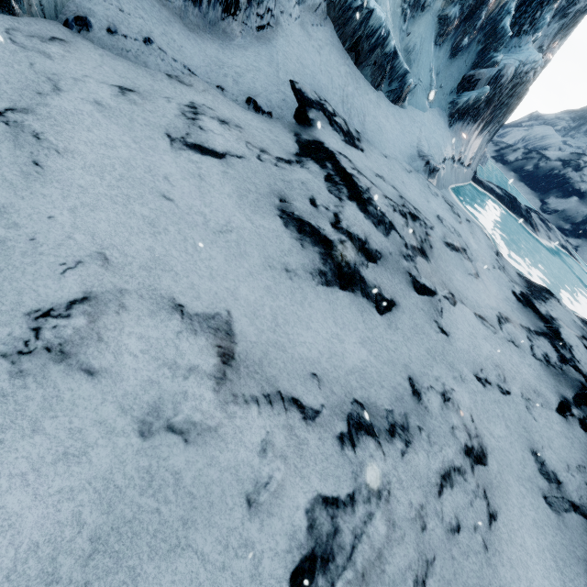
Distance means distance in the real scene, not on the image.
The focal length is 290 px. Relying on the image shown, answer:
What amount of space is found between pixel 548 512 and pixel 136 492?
6215 millimetres

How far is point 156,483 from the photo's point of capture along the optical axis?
7.52 feet

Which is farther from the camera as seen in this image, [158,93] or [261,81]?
[261,81]

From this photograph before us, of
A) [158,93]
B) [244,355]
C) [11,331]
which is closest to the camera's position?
[11,331]

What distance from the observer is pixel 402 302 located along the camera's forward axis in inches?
224

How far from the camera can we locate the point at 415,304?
5.91m

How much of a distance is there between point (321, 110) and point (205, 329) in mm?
7686

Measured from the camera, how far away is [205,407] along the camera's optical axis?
2770 mm

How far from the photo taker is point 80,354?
2.50 meters

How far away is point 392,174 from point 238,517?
993 centimetres

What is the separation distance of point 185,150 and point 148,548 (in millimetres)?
4994

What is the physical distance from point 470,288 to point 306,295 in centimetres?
578

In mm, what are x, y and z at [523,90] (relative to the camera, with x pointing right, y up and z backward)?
(12635, 11172, -16141)

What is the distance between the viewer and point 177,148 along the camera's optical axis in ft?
15.5

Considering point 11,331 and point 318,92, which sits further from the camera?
point 318,92

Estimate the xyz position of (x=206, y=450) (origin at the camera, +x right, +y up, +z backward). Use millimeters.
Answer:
(-762, -1383, -2580)

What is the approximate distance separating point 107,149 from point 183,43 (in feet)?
13.8

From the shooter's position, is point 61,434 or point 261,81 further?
point 261,81

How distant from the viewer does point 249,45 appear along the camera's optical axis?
750 centimetres

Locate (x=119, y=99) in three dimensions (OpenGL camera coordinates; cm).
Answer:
(-276, 308, -466)

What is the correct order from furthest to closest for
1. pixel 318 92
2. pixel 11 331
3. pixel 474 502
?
pixel 318 92
pixel 474 502
pixel 11 331

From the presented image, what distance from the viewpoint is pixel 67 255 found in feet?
9.66

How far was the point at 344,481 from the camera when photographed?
3018 mm
